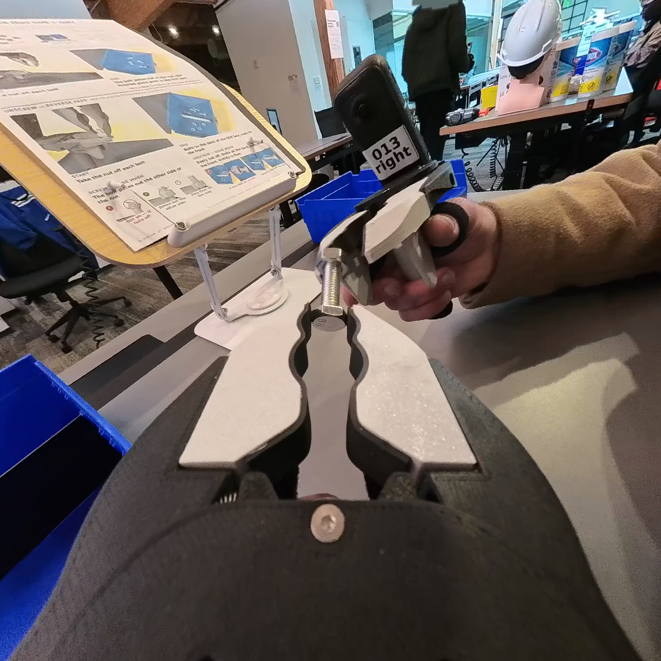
Q: In this image, which is closer: point (29, 275) or point (6, 9)?
A: Point (29, 275)
Q: Measure the straight-line distance from point (29, 275) to point (6, 9).
A: ~2966 millimetres
Q: Checking: how far is point (612, 382) from my camera right now?
A: ~243 millimetres
